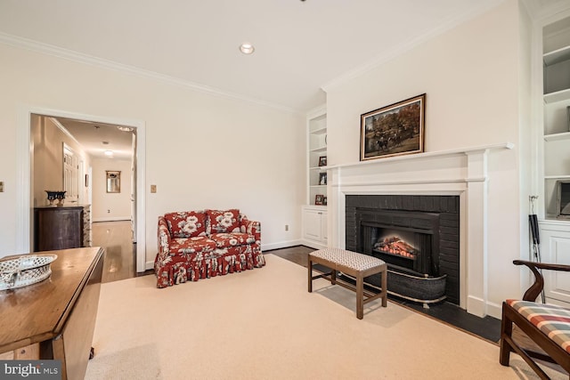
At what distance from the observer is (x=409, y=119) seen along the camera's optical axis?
2.66m

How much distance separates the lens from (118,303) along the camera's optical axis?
7.66 feet

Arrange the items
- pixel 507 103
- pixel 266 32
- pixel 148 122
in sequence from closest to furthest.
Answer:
pixel 507 103 → pixel 266 32 → pixel 148 122

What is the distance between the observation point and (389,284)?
2.53 metres

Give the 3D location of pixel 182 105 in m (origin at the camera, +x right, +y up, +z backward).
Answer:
(-1.57, 1.29, -3.62)

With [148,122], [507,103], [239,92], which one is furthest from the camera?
[239,92]

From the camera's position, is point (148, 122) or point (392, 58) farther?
point (148, 122)

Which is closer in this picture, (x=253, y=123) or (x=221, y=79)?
(x=221, y=79)

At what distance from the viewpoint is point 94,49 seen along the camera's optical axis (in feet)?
9.06

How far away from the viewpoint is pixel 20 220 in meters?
2.62

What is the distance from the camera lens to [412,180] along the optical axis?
8.49 feet

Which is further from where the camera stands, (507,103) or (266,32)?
(266,32)

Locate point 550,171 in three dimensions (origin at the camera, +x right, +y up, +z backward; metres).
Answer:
(2.56, 0.18, -2.28)

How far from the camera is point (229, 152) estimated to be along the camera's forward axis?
4.07 m

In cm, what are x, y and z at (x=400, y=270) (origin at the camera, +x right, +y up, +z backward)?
(128, -89, -264)

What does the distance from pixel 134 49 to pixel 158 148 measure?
4.03 feet

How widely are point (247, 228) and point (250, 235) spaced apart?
212 mm

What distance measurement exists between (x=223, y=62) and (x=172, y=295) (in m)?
2.86

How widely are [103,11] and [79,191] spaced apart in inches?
251

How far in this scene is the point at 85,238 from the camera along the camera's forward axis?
14.1ft

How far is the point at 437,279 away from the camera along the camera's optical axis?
2.27 metres

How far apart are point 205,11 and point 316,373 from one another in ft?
9.91

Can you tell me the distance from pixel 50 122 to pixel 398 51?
5659 millimetres
